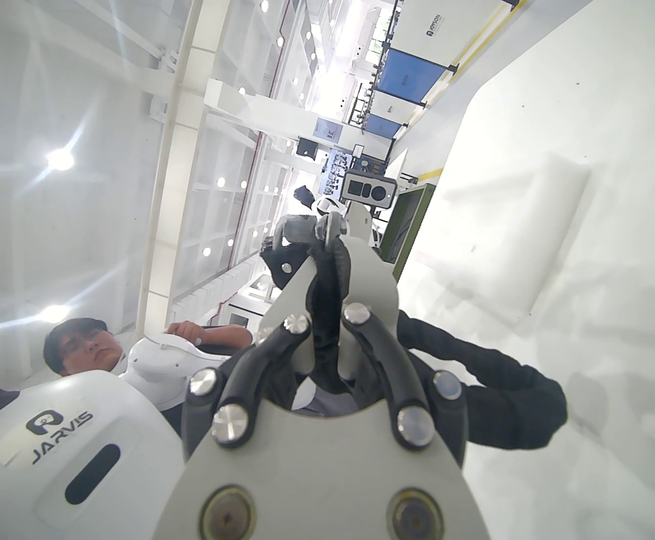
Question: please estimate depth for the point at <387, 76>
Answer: Approximately 358.9 centimeters.

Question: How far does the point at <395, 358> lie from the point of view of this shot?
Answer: Looks like 7.3 centimeters.

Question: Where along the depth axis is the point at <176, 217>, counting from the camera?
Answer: Close to 377.2 centimeters.

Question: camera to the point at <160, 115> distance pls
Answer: The camera is 340.0 centimeters from the point at <160, 115>.

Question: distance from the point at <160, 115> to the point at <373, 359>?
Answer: Straight line: 464.4 centimeters.

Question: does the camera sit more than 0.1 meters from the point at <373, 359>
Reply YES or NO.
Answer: NO

